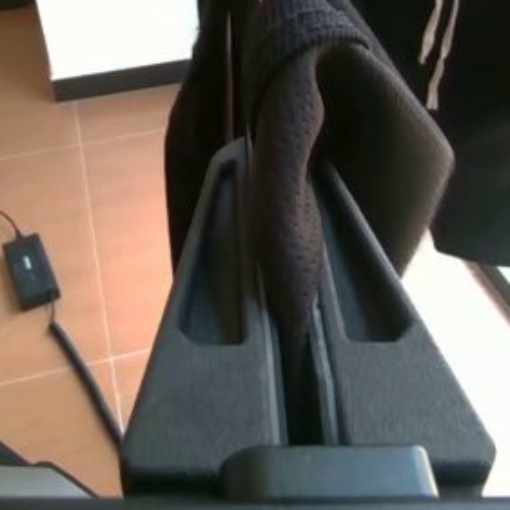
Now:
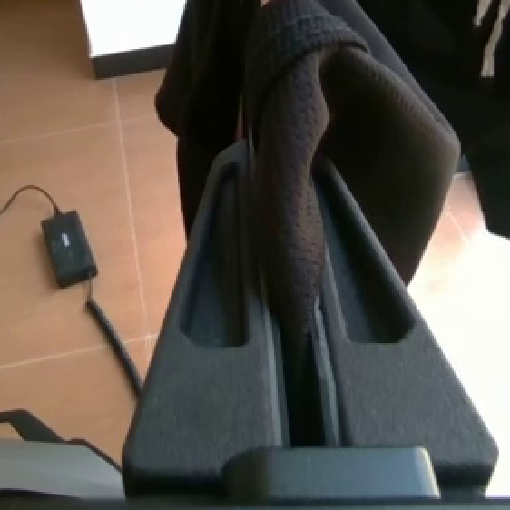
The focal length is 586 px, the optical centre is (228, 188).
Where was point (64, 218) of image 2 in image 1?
[25, 241]
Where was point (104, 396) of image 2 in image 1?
[68, 418]
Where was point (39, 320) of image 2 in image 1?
[0, 344]
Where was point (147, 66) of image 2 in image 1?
[109, 89]
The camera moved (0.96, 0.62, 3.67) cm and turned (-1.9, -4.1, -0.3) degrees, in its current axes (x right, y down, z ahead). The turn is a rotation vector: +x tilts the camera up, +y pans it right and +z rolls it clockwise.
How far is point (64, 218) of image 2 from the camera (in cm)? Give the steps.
Same point in image 1: (25, 241)
Lens distortion: small
With the camera's turn undone = (25, 241) rotated by (1.9, 4.1, 0.3) degrees = (71, 220)
Parallax in x = 71 - 64 = 7 px, too small to triangulate
Depth by eye ≈ 153.3 cm
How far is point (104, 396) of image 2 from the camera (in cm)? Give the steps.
Same point in image 1: (68, 418)
Lens distortion: small
With the camera's turn undone = (68, 418) rotated by (1.9, 4.1, 0.3) degrees = (113, 392)
Parallax in x = 113 - 104 = 9 px, too small to triangulate
Depth by eye ≈ 122.1 cm
